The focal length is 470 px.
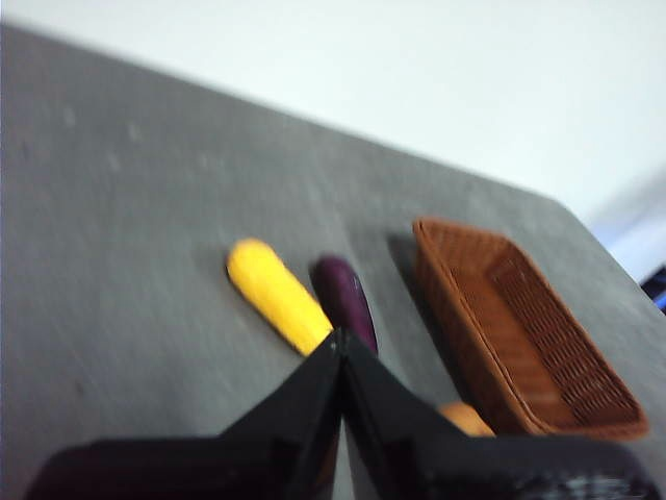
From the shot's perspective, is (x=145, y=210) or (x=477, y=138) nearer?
(x=145, y=210)

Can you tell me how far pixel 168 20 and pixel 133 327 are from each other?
46.4 centimetres

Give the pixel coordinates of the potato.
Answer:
(464, 419)

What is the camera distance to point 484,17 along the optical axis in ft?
2.435

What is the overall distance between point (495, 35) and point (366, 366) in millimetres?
800

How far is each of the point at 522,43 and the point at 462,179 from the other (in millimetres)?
253

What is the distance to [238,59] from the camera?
69.4 centimetres

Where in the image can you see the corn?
(274, 294)

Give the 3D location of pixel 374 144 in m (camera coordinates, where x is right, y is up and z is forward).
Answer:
(0.059, 0.190, 0.843)

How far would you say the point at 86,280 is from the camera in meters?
0.367

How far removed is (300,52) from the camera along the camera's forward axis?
70.9cm

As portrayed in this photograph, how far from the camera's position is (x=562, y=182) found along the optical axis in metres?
1.069

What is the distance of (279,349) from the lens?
406 millimetres

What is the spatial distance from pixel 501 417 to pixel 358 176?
1.345 ft

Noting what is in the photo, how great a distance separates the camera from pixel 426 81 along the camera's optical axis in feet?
2.613

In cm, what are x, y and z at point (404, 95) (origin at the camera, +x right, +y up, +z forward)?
(10.8, 26.4, 80.4)

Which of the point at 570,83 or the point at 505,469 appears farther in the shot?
the point at 570,83

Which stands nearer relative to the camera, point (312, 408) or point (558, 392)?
point (312, 408)

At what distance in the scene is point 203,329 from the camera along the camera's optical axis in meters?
0.384
